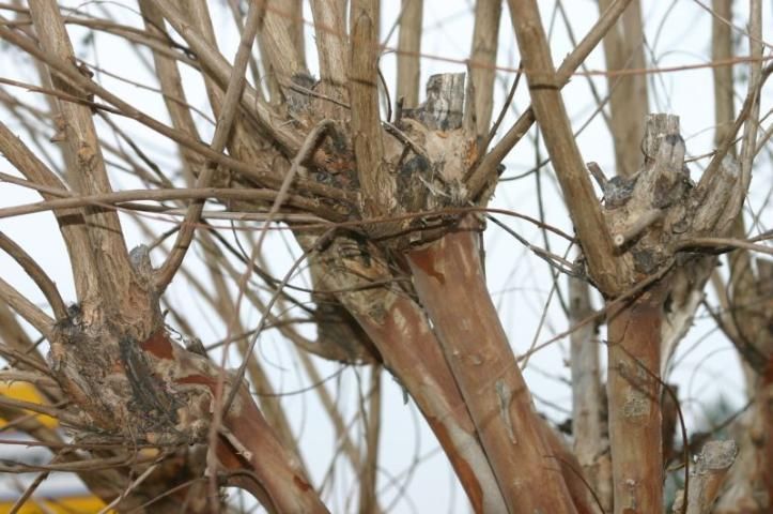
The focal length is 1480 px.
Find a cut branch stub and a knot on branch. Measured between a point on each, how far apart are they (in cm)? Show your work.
Cut branch stub: at (661, 202), depth ≈ 119.2 cm
Knot on branch: at (428, 165), depth ≈ 121.9 cm
Gap across the image ≈ 18.9 cm
Depth gap = 121.9 - 119.2 = 2.7 cm
Distance = √(gap across the image² + depth gap²) = √(18.9² + 2.7²) = 19.1 cm
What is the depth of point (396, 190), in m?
1.224
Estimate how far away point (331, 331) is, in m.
1.621
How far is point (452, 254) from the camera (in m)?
1.278
